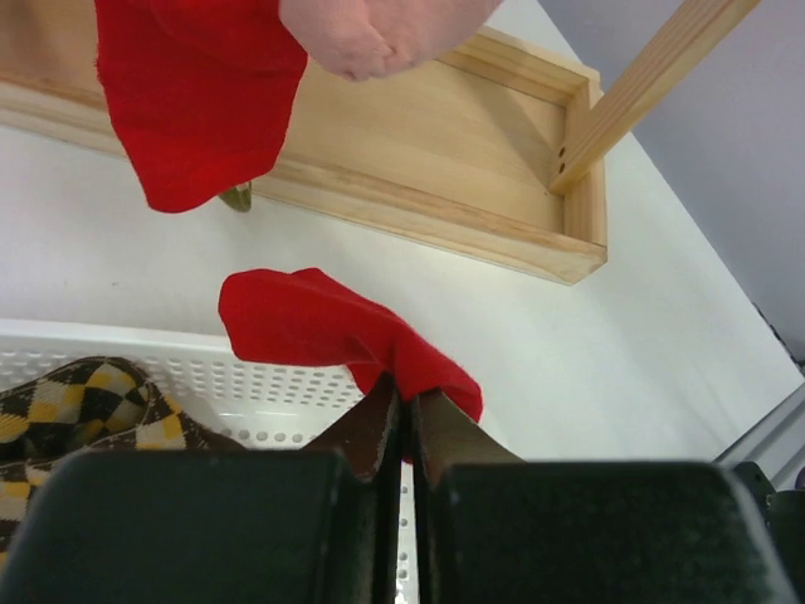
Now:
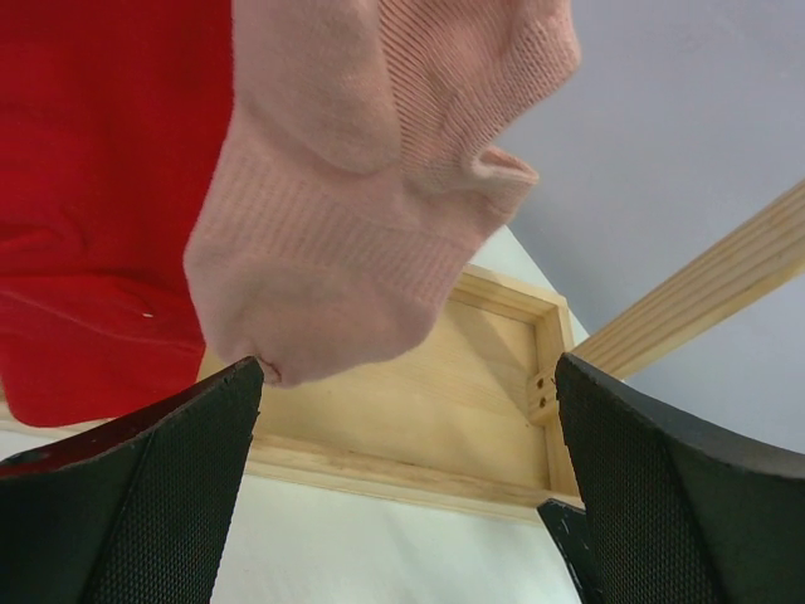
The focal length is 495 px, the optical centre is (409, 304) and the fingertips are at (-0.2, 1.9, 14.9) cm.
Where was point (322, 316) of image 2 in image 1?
out of view
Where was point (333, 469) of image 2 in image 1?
[341, 185]
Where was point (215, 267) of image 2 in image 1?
out of view
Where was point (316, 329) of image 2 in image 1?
out of view
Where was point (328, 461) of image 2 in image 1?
[336, 176]
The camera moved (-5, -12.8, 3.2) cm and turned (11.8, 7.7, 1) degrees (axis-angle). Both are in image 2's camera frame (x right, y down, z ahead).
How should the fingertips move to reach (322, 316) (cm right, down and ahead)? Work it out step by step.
Match in image 1: out of view, so can't triangulate
Depth ≈ 14.6 cm
Right of the camera = (x - centre x) · depth / focal length = (322 - 409) · 14.6 / 495 = -2.6 cm
Down from the camera = (y - centre y) · depth / focal length = (316 - 304) · 14.6 / 495 = 0.4 cm
From the fingertips = (right, down, depth) - fingertips = (-2.6, 0.4, 14.6) - (-0.2, 1.9, 14.9) = (-2.4, -1.5, -0.3) cm
Between the fingers? maybe
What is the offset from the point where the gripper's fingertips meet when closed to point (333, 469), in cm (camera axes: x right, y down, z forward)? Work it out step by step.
Match in image 1: (341, 185)
Lens distortion: small
Corrected for the turn = (341, 185) rotated by (-11.8, -7.7, -1) degrees = (273, 289)
Shift in y = 289 - 469 = -180 px
Pixels from centre = 289 - 304 = -15 px
Depth = (focal length · move down - pixels from centre · move ahead) / shift = (495 · (-12.8) - (-15) · 3.2) / (-180) = (-6336 - (-48)) / (-180) = -6288 / (-180) = 34.9 cm
Right of the camera = (x - centre x) · depth / focal length = (333 - 409) · 34.9 / 495 = -5.4 cm
Down from the camera = (y - centre y) · depth / focal length = (469 - 304) · 34.9 / 495 = 11.6 cm
From the fingertips = (right, down, depth) - fingertips = (-5.4, 11.6, 34.9) - (-0.2, 1.9, 14.9) = (-5.2, 9.7, 20.0) cm
Between the fingers? no
